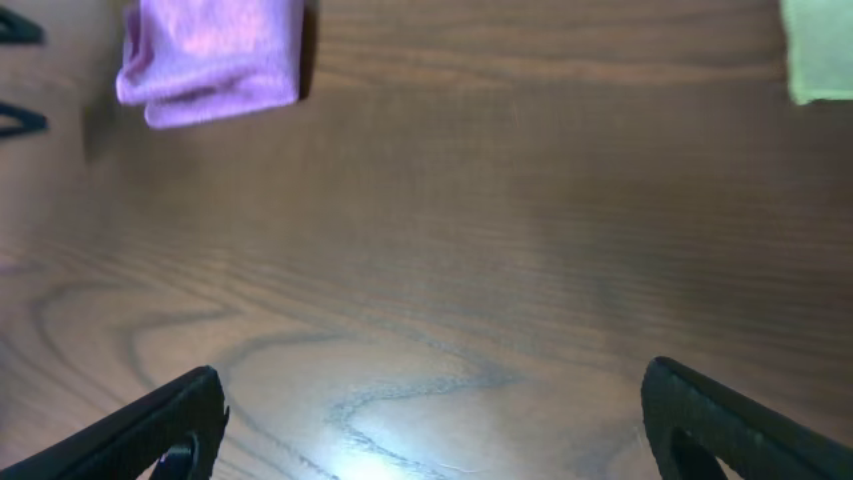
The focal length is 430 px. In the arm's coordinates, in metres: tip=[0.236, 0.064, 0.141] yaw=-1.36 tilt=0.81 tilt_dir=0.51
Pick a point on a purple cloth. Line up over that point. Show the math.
Purple cloth: pixel (211, 48)
Going straight down, the gripper lands at: (507, 394)
Offset right in the image ≈ -0.211 m
Offset up in the image ≈ 0.253 m
Image right, in the arm's axes = (cos(yaw), sin(yaw)) = (cos(-1.36), sin(-1.36)) = (0.209, -0.978)
Image up, in the arm's axes = (-sin(yaw), cos(yaw)) = (0.978, 0.209)
Move = offset right × image right + offset up × image up = -0.211 × (0.209, -0.978) + 0.253 × (0.978, 0.209) = (0.203, 0.259) m
New position = tip + move = (0.236, 0.064) + (0.203, 0.259) = (0.439, 0.323) m
Length of the move = √(0.203² + 0.259²) = 0.329 m
Already lined up (within 0.02 m)? 0.329 ≥ 0.02, so no
